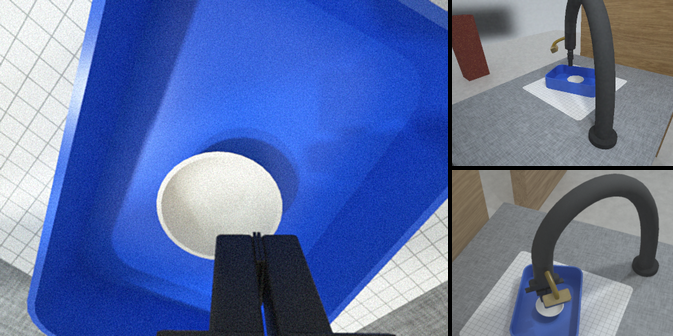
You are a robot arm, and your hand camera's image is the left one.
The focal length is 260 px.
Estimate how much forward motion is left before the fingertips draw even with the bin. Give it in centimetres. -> 9.9 cm
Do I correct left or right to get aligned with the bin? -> Right
